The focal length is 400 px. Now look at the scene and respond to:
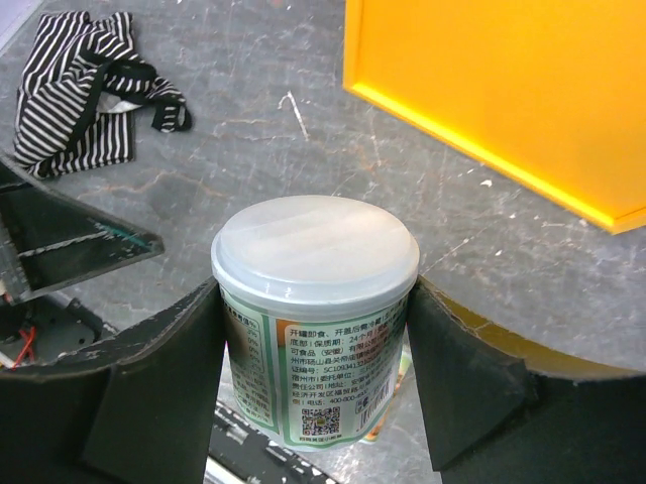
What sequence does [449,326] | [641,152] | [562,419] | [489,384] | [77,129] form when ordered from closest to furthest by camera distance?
1. [562,419]
2. [489,384]
3. [449,326]
4. [641,152]
5. [77,129]

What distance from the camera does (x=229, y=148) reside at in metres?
0.460

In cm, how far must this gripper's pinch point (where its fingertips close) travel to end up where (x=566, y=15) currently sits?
25.8

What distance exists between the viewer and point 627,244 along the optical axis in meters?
0.422

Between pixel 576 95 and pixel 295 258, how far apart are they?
309mm

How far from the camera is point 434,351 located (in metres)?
0.109

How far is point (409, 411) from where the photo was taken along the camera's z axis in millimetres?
391

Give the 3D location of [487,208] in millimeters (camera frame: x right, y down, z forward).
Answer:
(182, -39, 435)

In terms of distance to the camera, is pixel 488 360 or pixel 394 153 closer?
pixel 488 360

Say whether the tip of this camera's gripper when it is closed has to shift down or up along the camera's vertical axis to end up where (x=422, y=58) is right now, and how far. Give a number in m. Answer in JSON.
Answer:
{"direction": "up", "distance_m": 0.189}

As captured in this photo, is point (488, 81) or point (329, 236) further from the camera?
point (488, 81)

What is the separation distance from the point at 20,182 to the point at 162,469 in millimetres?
202

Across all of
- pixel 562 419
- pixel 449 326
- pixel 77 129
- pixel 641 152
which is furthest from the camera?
pixel 77 129

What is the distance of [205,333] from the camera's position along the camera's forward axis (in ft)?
0.365

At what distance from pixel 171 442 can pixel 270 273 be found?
46 mm

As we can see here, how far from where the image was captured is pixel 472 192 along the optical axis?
44.0 centimetres

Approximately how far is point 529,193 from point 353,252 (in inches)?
15.44

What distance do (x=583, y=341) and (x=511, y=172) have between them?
0.191m

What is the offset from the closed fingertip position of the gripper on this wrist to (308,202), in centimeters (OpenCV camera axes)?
(-0.4, -3.3, 0.2)

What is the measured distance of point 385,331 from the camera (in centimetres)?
11.8

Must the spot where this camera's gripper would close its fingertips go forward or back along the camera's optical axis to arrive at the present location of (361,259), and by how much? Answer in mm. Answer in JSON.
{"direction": "back", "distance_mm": 33}

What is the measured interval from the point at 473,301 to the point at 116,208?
1.341ft

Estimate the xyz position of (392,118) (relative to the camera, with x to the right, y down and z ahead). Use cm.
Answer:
(8.1, -14.7, 46.2)

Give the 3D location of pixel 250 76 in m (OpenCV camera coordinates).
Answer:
(-0.088, -0.205, 0.480)

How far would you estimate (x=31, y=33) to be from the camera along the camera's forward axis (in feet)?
1.648

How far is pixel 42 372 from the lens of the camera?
63 mm

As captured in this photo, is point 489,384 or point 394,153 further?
point 394,153
